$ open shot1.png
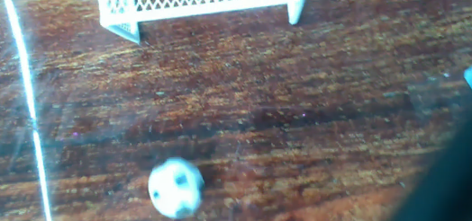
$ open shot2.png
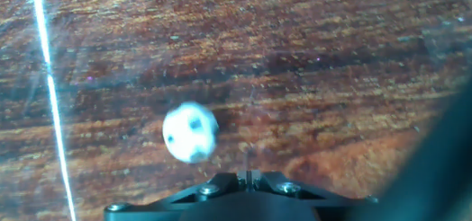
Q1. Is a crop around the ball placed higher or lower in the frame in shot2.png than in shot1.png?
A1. Higher.

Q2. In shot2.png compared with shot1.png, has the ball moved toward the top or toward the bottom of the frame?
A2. Toward the top.

